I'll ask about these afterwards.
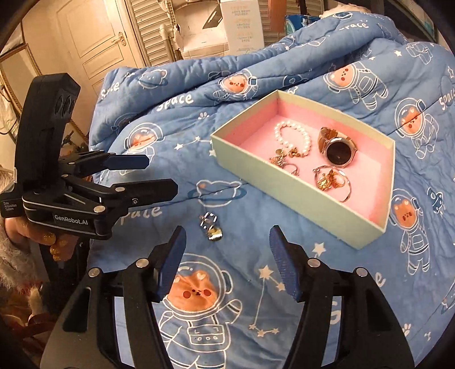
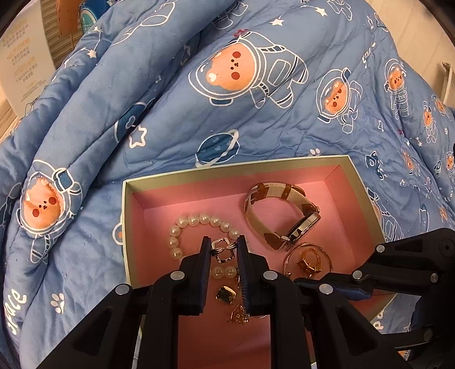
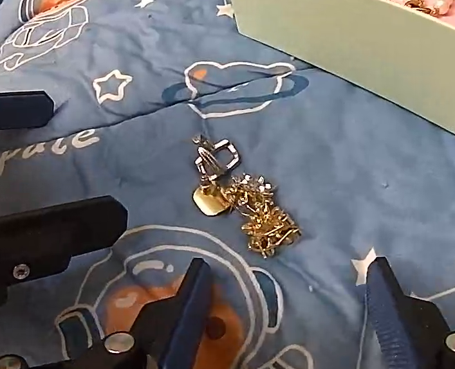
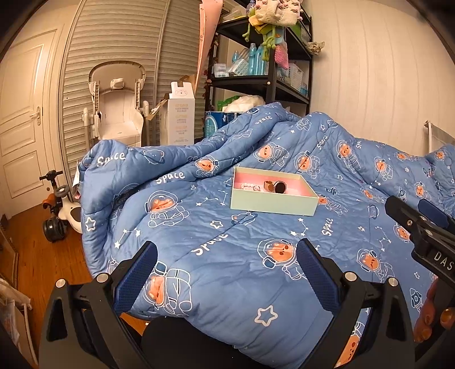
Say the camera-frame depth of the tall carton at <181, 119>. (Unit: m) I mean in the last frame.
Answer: 0.66 metres
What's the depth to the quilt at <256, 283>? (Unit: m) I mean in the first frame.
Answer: 0.13 metres
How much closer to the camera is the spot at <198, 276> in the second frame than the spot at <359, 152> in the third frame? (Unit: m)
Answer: 0.07 metres
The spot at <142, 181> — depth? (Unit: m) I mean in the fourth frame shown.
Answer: 0.36 metres
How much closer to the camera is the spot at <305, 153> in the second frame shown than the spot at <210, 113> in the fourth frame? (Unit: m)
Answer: 0.54 metres
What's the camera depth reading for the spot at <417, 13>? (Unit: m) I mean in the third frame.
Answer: 0.11 metres
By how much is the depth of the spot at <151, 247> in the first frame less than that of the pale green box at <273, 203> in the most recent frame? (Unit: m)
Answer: 0.20 metres
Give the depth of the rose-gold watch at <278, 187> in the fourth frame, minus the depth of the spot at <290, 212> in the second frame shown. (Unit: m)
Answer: 0.28 metres
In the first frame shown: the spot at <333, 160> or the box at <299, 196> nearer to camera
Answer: the box at <299, 196>
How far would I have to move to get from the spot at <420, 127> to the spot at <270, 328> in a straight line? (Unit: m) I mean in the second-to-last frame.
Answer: 0.10 metres
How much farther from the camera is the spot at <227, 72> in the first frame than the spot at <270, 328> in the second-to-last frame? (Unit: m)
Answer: 0.18 metres
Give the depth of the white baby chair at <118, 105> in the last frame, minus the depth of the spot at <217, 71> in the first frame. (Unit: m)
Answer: 0.77 metres
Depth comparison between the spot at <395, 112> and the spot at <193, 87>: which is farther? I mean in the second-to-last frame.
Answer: the spot at <193, 87>
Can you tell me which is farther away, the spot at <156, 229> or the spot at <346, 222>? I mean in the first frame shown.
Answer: the spot at <156, 229>
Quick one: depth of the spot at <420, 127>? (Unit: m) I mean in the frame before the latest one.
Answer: 0.15 metres
